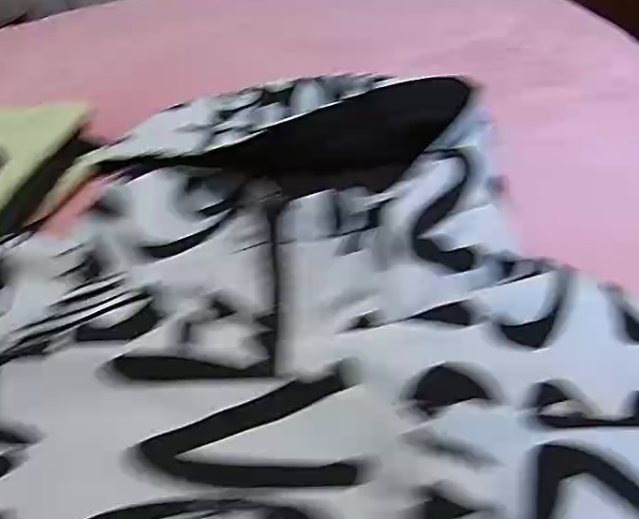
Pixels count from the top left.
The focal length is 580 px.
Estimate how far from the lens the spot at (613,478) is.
Around 19.5 cm.

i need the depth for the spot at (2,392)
Depth: 22.9 cm.

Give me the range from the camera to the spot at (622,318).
Looks like 26.5 cm.

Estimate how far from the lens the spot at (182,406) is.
Approximately 22.7 cm.

